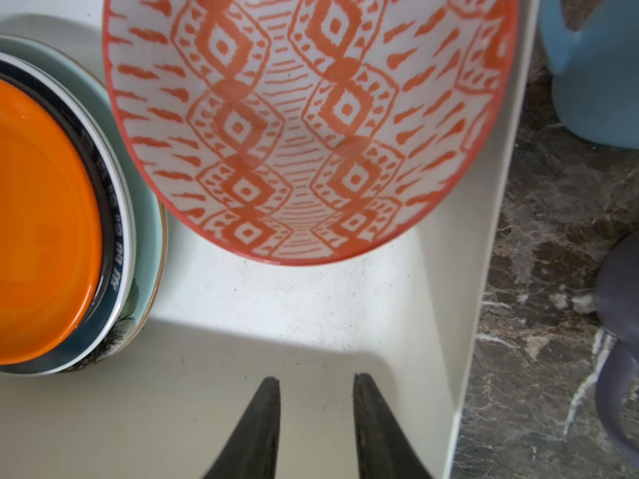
What distance separates the point at 577,164 from the camera? A rough figure will do.
Answer: About 6 inches.
What distance separates the point at 404,307 from the camera? A rough figure will do.
Answer: About 7 inches.
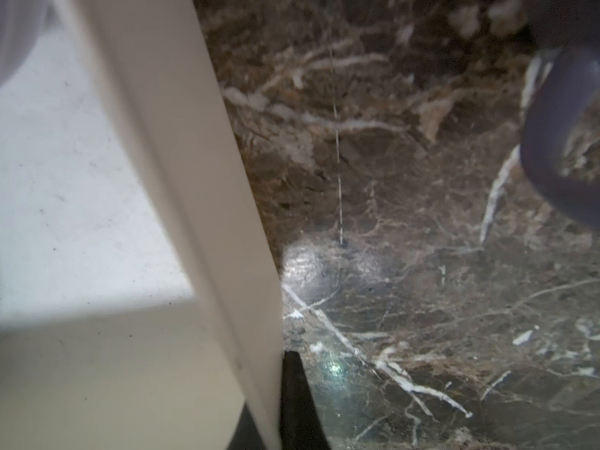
What distance separates the point at 282,257 from the camera? A rough figure will do.
Answer: About 5 inches.
What distance separates the point at 515,248 from the camera? A rough figure will do.
Answer: About 5 inches.
